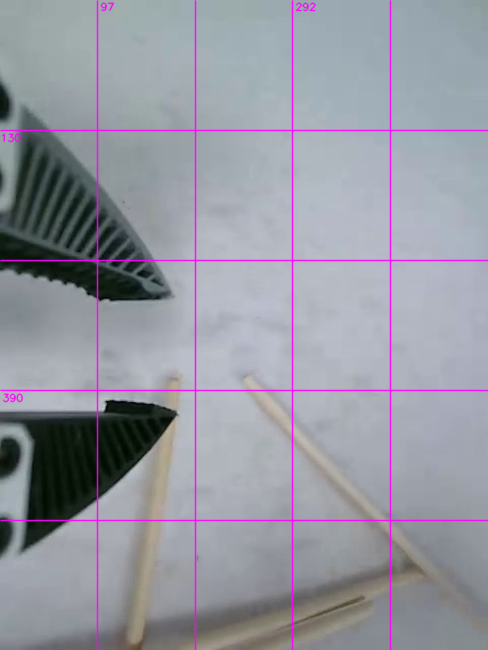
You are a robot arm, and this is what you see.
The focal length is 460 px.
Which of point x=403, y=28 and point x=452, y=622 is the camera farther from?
point x=403, y=28
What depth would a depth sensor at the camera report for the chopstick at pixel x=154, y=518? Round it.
16 centimeters
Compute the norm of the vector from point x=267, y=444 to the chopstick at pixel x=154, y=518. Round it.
5 centimeters
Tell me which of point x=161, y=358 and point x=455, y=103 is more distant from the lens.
point x=455, y=103
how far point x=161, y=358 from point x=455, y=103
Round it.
19 centimeters
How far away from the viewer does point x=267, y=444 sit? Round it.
17 centimeters
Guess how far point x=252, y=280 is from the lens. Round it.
18 centimeters
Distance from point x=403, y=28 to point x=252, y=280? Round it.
16 centimeters
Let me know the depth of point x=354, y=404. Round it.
18 centimeters
